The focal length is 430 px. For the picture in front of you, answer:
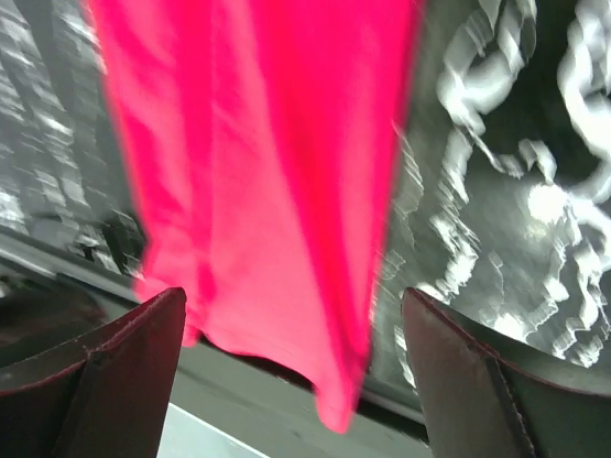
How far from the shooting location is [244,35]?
19.8 centimetres

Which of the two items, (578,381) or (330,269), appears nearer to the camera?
(578,381)

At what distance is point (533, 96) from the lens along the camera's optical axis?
0.517 feet

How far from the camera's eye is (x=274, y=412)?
35.3 cm

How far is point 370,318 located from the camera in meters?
0.25

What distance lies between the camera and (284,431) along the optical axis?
35.8 cm

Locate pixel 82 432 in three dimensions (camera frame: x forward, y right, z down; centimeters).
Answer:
(7.7, -4.1, 3.7)

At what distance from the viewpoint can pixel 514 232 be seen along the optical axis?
0.18 m

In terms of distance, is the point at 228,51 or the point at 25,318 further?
the point at 25,318

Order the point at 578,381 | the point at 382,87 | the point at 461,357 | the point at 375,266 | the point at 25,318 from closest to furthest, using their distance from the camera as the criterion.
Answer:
the point at 578,381 → the point at 461,357 → the point at 382,87 → the point at 375,266 → the point at 25,318

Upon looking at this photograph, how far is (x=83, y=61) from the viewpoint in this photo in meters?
0.27

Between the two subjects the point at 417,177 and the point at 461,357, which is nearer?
the point at 461,357

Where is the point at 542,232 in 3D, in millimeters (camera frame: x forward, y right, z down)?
(179, 98, 2)

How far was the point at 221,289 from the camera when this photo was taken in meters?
0.29

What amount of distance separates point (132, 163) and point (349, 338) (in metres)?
0.17

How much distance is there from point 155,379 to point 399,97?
0.14 metres

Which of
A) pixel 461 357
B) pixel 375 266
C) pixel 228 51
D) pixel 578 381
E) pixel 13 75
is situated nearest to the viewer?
pixel 578 381

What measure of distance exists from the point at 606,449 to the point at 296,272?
20.1cm

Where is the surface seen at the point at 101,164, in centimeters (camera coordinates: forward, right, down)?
(31.1, -14.8, -4.7)

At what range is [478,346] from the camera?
0.09 metres

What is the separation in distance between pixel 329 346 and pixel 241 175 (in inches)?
4.35

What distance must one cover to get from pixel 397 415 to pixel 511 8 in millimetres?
243

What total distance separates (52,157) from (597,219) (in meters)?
0.36
